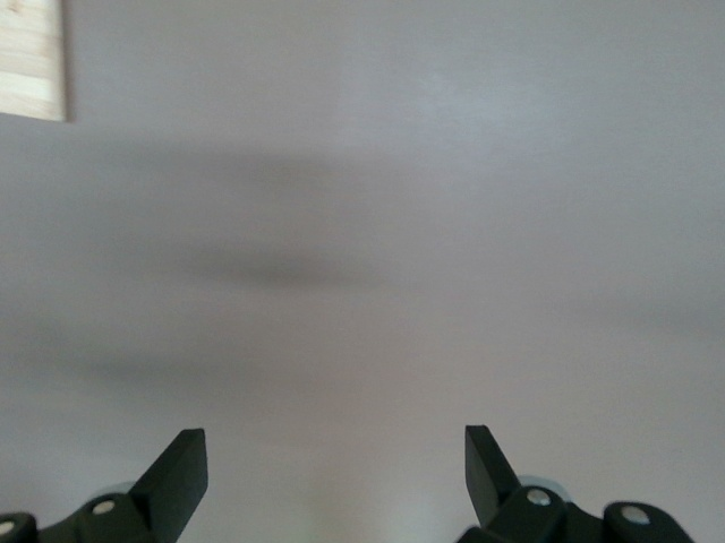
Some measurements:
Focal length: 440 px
the spot at pixel 629,72 depth value: 39.1 cm.
nearest pick (the spot at pixel 704,509, the spot at pixel 203,467): The spot at pixel 203,467.
camera-to-spot at pixel 255,381 distance: 49.2 cm.
camera-nearest of the spot at pixel 240,172 and the spot at pixel 238,456: The spot at pixel 240,172.
the spot at pixel 428,387 distance from the spot at pixel 704,509: 37.8 cm.
